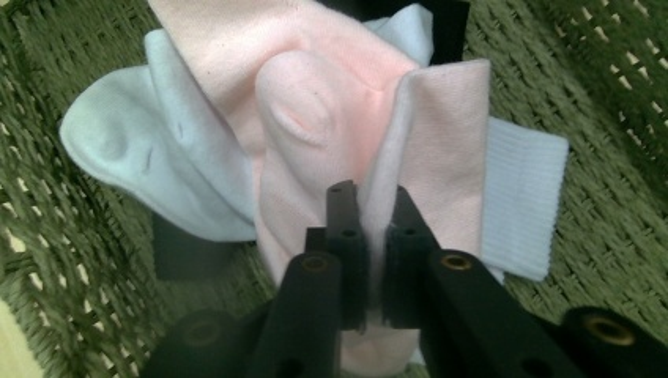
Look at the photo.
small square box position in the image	not in frame
the pink sock located at (314, 118) distance to camera	4.0 inches
camera range to the surface at (77, 68)	7.1 inches
